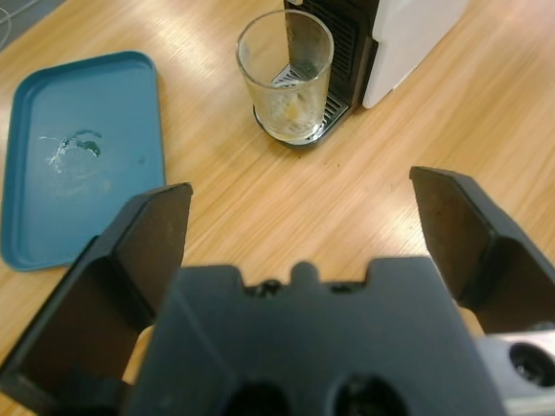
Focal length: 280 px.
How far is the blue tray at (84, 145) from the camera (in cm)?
30.3
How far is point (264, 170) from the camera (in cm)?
30.1
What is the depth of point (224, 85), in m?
0.330
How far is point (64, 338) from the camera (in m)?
0.059
